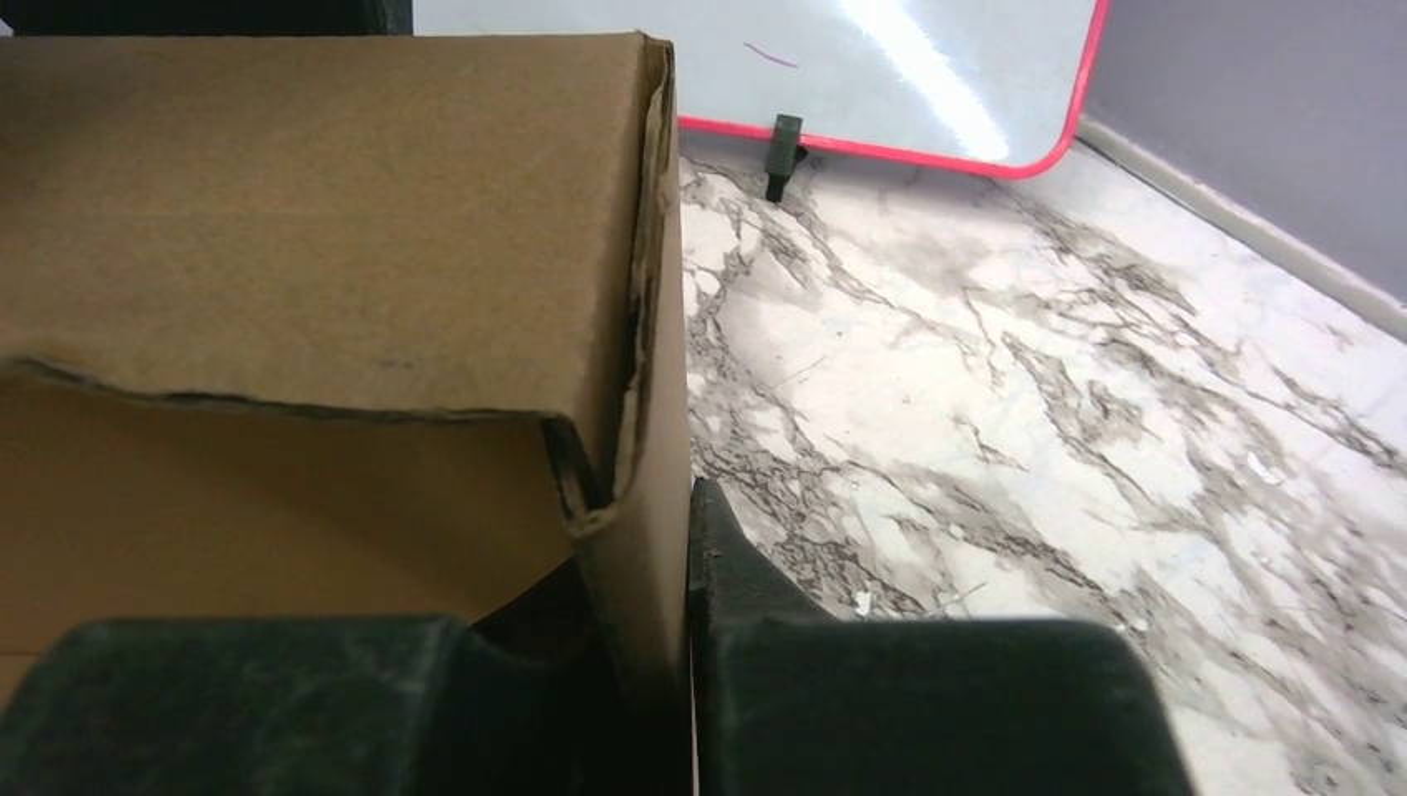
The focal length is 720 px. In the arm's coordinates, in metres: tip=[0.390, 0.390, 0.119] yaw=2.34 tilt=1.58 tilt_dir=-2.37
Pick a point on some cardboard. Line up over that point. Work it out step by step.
Cardboard: pixel (344, 314)
Where the gripper would land: (669, 673)
Gap right in the picture ≈ -0.028 m
Gap up in the picture ≈ -0.044 m (as if seen from straight overhead; perspective puts the point's pixel above the landing spot)
Picture right, in the arm's axes = (cos(yaw), sin(yaw)) = (cos(2.34), sin(2.34)) = (-0.696, 0.718)
Picture up, in the arm's axes = (-sin(yaw), cos(yaw)) = (-0.718, -0.696)
Move = gap right × picture right + gap up × picture up = -0.028 × (-0.696, 0.718) + (-0.044) × (-0.718, -0.696) = (0.051, 0.011) m
Goal = tip + move = (0.390, 0.390) + (0.051, 0.011) = (0.441, 0.401) m
Length of the move = √(0.051² + 0.011²) = 0.052 m
Already lined up (within 0.02 m)? 0.052 ≥ 0.02, so no
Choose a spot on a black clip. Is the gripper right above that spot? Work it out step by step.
Black clip: pixel (783, 153)
Where the gripper would land: (669, 673)
Gap right in the picture ≈ 0.047 m
Gap up in the picture ≈ 0.245 m
Picture right, in the arm's axes = (cos(yaw), sin(yaw)) = (cos(2.34), sin(2.34)) = (-0.696, 0.718)
Picture up, in the arm's axes = (-sin(yaw), cos(yaw)) = (-0.718, -0.696)
Move = gap right × picture right + gap up × picture up = 0.047 × (-0.696, 0.718) + 0.245 × (-0.718, -0.696) = (-0.209, -0.137) m
Goal = tip + move = (0.390, 0.390) + (-0.209, -0.137) = (0.181, 0.253) m
Length of the move = √((-0.209)² + (-0.137)²) = 0.250 m
Lined up (within 0.02 m)? 0.250 ≥ 0.02, so no
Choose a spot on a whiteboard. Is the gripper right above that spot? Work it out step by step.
Whiteboard: pixel (921, 82)
Where the gripper would land: (669, 673)
Gap right in the picture ≈ 0.113 m
Gap up in the picture ≈ 0.269 m
Picture right, in the arm's axes = (cos(yaw), sin(yaw)) = (cos(2.34), sin(2.34)) = (-0.696, 0.718)
Picture up, in the arm's axes = (-sin(yaw), cos(yaw)) = (-0.718, -0.696)
Move = gap right × picture right + gap up × picture up = 0.113 × (-0.696, 0.718) + 0.269 × (-0.718, -0.696) = (-0.272, -0.106) m
Goal = tip + move = (0.390, 0.390) + (-0.272, -0.106) = (0.118, 0.284) m
Length of the move = √((-0.272)² + (-0.106)²) = 0.292 m
Lined up (within 0.02 m)? 0.292 ≥ 0.02, so no
